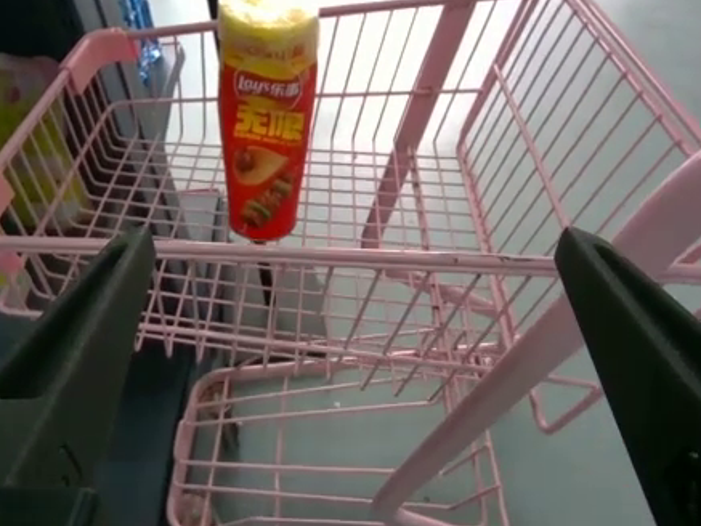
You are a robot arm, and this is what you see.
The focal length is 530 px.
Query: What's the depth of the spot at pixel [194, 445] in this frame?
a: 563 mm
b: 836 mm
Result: b
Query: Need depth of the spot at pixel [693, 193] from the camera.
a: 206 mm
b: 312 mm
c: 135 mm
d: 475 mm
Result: a
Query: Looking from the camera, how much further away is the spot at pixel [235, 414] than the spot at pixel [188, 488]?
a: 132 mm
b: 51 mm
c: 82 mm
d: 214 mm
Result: d
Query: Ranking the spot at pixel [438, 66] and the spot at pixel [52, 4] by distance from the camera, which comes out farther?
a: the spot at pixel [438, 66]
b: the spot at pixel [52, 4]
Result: a
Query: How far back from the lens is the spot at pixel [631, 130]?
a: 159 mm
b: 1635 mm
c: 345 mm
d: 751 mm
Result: b
